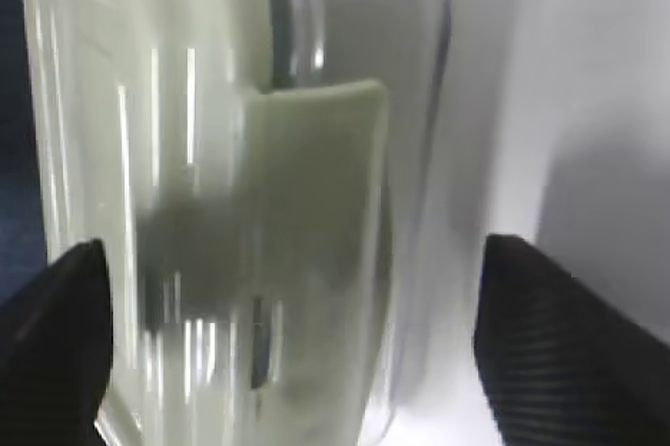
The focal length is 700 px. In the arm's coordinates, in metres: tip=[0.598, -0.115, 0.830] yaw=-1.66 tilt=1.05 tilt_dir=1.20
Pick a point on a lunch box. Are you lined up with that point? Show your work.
Lunch box: at (226, 179)
Spot straight below the gripper: (292, 284)
Gap right in the image ≈ 0.010 m, after correcting for the viewing angle (in raw pixels, the point is left of the landing spot)
Gap up in the image ≈ 0.023 m
Image right, in the arm's axes = (cos(yaw), sin(yaw)) = (cos(-1.66), sin(-1.66)) = (-0.089, -0.996)
Image up, in the arm's axes = (-sin(yaw), cos(yaw)) = (0.996, -0.089)
Move = gap right × image right + gap up × image up = 0.010 × (-0.089, -0.996) + 0.023 × (0.996, -0.089) = (0.022, -0.012) m
New position = tip + move = (0.598, -0.115) + (0.022, -0.012) = (0.620, -0.127) m
Length of the move = √(0.022² + (-0.012)²) = 0.025 m
Lined up (within 0.02 m)? 0.025 ≥ 0.02, so no
